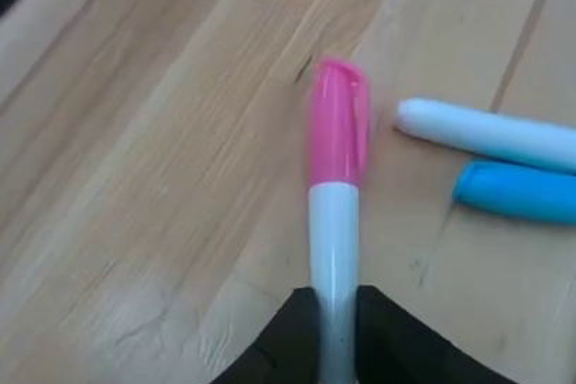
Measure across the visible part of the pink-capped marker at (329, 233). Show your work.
True size ≈ 1.1 cm
Endpoints: (310, 232), (358, 235)
Apparent size = √((358 - 310)² + (235 - 232)²) = 48 px
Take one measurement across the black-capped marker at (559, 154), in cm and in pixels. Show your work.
True size ≈ 1.2 cm
Endpoints: (556, 172), (565, 127)
Apparent size = √((565 - 556)² + (172 - 127)²) = 46 px
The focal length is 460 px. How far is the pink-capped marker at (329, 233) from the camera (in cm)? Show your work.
Distance = focal length × true size / apparent size = 460 × 1.1 / 48 = 10.5 cm
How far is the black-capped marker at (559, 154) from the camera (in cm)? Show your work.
Distance = focal length × true size / apparent size = 460 × 1.2 / 46 = 12.0 cm
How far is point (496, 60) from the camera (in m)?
0.134
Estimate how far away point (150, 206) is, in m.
0.115
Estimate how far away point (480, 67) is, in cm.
13.3
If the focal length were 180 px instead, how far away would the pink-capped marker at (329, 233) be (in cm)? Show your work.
Distance = focal length × true size / apparent size = 180 × 1.1 / 48 = 4.1 cm
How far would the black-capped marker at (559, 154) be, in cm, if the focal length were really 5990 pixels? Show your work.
Distance = focal length × true size / apparent size = 5990 × 1.2 / 46 = 156.3 cm
